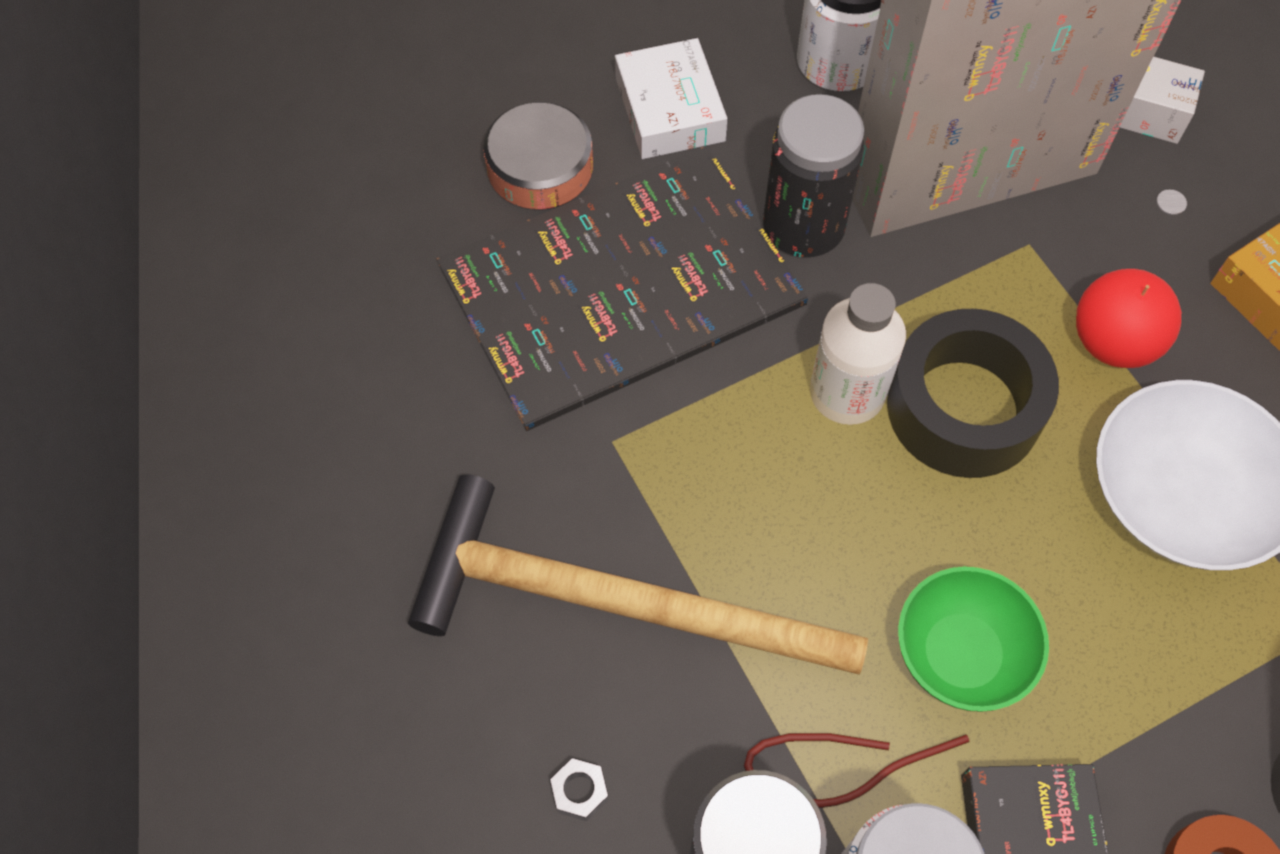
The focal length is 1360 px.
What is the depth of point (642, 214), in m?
1.064
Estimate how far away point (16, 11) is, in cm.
86.5
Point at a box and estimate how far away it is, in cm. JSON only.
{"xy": [670, 98], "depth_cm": 109.1}
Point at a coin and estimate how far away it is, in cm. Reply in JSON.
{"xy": [1171, 202], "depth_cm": 107.7}
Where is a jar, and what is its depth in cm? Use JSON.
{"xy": [813, 175], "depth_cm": 96.3}
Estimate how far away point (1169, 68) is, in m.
1.091
